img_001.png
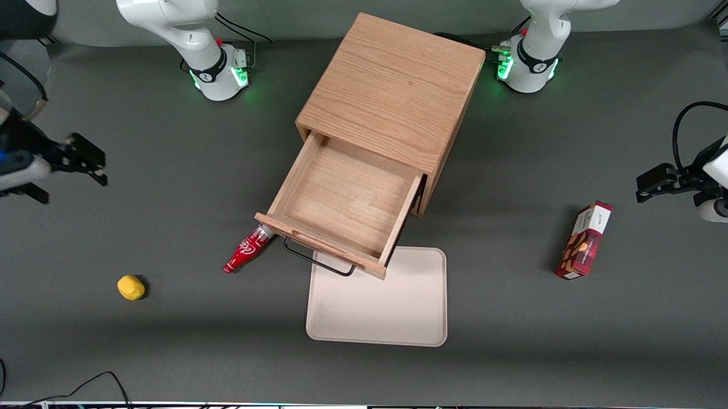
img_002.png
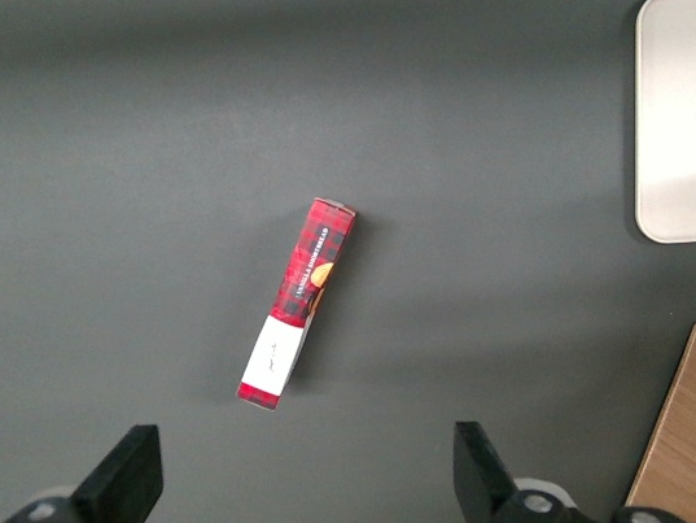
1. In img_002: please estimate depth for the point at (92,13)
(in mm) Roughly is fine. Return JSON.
{"answer_mm": 529}
